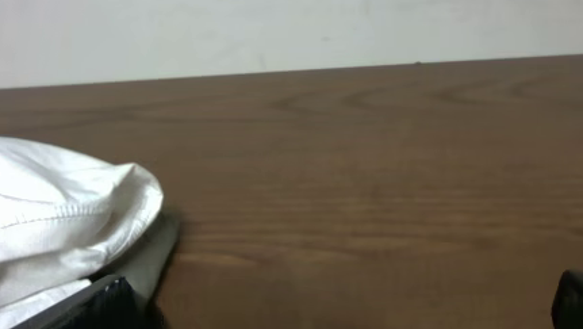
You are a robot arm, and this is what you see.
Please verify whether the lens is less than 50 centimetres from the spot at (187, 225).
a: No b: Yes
b
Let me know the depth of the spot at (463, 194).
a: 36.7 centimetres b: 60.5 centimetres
a
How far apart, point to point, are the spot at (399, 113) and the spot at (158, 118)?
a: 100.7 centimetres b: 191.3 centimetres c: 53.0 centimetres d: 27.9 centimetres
d
